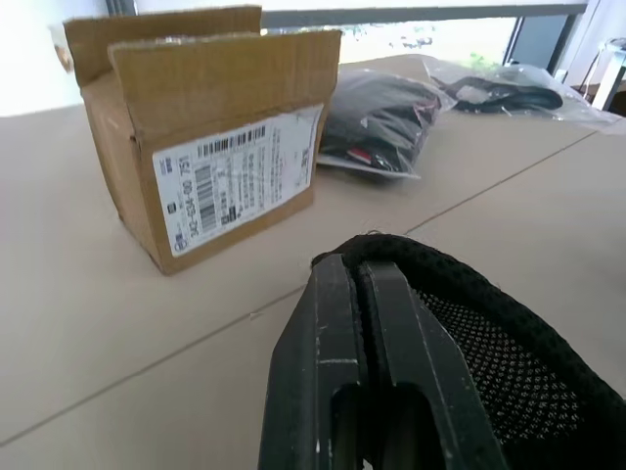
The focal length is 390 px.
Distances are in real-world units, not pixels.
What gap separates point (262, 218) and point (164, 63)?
0.130 m

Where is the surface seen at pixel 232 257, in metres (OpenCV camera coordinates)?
(-0.055, 0.013, 0.264)

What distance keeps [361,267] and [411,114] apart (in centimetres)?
32.7

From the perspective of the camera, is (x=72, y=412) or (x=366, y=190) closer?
(x=72, y=412)

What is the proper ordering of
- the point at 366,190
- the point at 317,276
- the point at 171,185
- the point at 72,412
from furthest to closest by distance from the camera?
the point at 366,190
the point at 171,185
the point at 72,412
the point at 317,276

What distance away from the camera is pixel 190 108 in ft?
0.637

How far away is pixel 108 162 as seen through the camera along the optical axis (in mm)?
235

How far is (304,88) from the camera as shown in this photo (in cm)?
24.1

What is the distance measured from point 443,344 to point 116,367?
18.0 centimetres

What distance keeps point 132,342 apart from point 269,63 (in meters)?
0.167

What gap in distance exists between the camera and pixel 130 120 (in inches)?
7.04

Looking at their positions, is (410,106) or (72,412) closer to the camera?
(72,412)

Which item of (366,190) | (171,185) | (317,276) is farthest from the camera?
(366,190)

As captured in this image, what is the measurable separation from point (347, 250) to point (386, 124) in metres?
0.280

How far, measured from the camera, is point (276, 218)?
294 millimetres

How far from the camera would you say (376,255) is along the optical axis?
3.55 inches

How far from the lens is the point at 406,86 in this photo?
41.8 cm

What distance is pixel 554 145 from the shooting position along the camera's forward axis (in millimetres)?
443

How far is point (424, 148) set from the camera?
1.364 ft

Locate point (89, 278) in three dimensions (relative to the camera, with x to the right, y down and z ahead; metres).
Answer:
(-0.137, 0.025, 0.235)

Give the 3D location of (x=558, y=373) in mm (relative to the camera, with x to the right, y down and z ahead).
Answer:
(55, 30, 86)

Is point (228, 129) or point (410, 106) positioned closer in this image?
point (228, 129)
